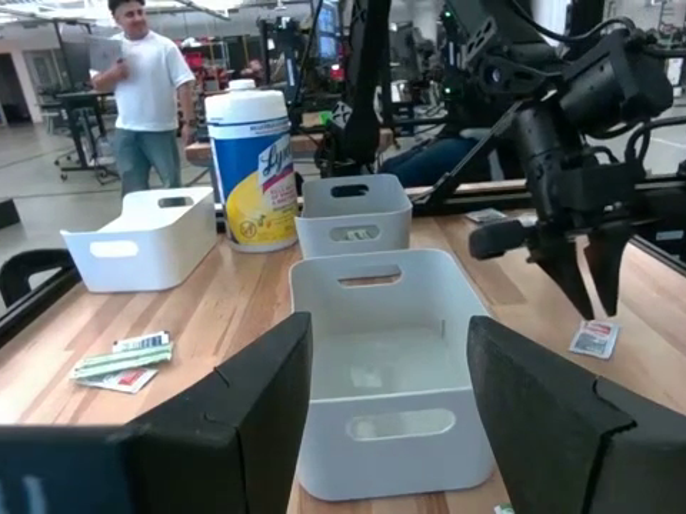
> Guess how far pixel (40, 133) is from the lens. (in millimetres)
About 5131 millimetres
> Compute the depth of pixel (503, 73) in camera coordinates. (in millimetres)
About 429 millimetres
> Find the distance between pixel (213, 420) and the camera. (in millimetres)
About 60 millimetres
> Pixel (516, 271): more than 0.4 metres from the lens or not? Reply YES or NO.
YES
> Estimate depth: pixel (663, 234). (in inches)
About 29.9 inches
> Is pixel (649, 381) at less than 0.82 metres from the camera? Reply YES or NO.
YES
